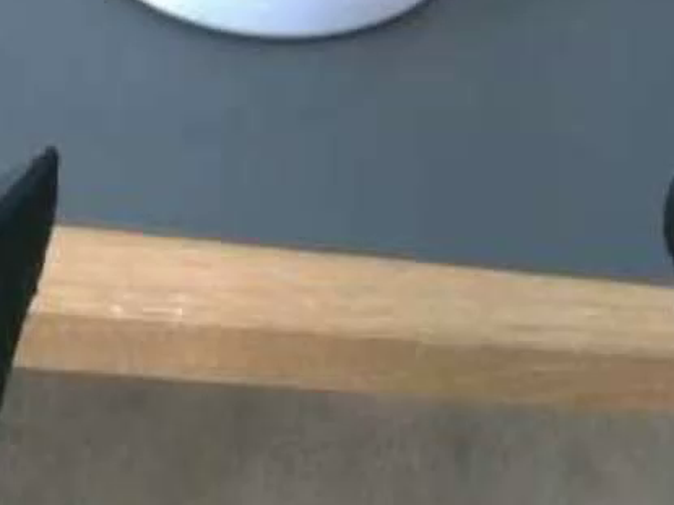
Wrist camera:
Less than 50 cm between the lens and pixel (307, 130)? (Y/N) Y
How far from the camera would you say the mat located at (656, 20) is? 35.8 cm
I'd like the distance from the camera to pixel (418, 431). 117.4 cm
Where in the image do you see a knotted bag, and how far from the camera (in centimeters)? Not in this picture
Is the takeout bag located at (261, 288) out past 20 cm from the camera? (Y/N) Can't see any takeout bag
